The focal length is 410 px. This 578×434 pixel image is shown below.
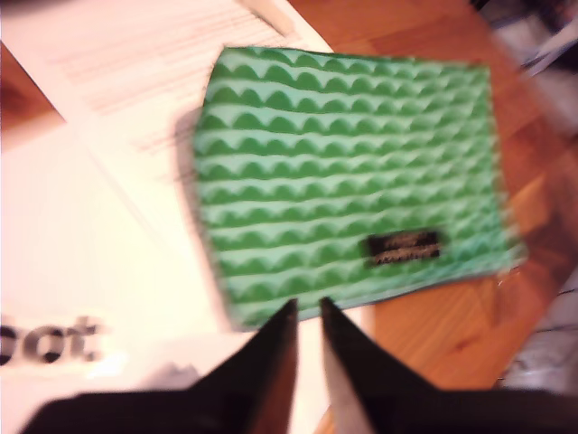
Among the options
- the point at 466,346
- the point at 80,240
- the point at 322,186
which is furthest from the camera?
the point at 466,346

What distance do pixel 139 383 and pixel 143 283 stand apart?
1.78 inches

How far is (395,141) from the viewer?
26.6 centimetres

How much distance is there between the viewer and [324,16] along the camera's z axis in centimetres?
34.9

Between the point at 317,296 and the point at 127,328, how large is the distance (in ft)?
0.304

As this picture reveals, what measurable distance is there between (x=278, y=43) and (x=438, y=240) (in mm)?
187

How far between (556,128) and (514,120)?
0.226 ft

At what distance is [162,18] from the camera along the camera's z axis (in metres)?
0.272

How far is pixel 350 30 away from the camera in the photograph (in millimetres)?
357

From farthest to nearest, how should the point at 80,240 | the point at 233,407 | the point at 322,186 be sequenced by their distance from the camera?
the point at 322,186 > the point at 80,240 > the point at 233,407

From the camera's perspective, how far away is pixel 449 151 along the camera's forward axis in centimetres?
26.8

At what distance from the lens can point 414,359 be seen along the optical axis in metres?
0.249

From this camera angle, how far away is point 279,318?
114 millimetres

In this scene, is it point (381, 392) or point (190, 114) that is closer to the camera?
point (381, 392)

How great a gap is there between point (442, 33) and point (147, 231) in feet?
1.210

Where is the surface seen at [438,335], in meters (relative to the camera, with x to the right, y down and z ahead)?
(0.092, 0.073, 0.264)

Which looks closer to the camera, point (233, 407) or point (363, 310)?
point (233, 407)

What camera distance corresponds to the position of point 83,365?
174mm

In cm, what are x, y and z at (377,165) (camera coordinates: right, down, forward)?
(5.2, -3.5, 25.7)

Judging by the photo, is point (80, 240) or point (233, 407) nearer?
point (233, 407)

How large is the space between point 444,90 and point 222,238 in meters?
0.188

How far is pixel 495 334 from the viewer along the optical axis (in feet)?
0.937

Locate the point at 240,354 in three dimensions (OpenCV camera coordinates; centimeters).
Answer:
(-1.3, 3.1, 9.4)
